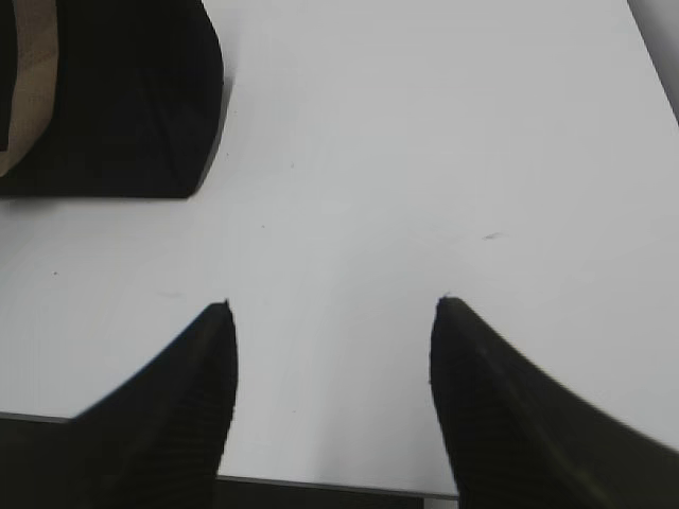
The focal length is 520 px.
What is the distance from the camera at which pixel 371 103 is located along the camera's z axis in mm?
476

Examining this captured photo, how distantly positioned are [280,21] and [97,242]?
0.296 m

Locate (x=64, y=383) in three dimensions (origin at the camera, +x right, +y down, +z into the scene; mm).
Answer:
(-183, 98, 346)

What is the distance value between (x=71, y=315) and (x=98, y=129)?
133 millimetres

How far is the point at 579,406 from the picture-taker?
0.257 ft

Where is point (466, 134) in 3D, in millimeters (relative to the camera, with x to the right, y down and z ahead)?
(108, -88, 452)

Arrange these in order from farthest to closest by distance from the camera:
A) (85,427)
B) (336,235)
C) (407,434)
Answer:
1. (336,235)
2. (407,434)
3. (85,427)

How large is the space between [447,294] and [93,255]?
0.267 meters

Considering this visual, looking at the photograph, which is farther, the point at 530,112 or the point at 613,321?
the point at 530,112

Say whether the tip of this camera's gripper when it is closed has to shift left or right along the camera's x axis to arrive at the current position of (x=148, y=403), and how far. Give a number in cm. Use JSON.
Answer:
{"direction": "left", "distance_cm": 2.8}

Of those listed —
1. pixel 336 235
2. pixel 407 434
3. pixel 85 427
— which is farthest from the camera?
pixel 336 235

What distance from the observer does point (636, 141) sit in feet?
1.443

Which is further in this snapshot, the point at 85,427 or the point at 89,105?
the point at 89,105

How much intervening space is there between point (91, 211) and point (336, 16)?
1.028 ft

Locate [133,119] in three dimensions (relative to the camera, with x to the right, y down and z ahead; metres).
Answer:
(-0.145, -0.081, 0.364)

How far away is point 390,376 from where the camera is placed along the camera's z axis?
342 mm

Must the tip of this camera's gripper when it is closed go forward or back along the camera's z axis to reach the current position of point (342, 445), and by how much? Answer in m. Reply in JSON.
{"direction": "forward", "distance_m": 0.199}

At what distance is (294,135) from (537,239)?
0.721 feet

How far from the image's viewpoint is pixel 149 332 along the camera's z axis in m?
0.364

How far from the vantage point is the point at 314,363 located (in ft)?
1.143

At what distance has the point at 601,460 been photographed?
6.3 centimetres

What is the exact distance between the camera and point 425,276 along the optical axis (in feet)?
1.248

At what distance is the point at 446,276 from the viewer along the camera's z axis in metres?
0.379

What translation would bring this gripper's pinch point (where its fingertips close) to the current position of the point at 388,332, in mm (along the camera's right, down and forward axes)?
(34, 42, 237)

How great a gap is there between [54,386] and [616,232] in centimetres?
41.0

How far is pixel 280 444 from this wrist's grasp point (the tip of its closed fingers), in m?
0.228
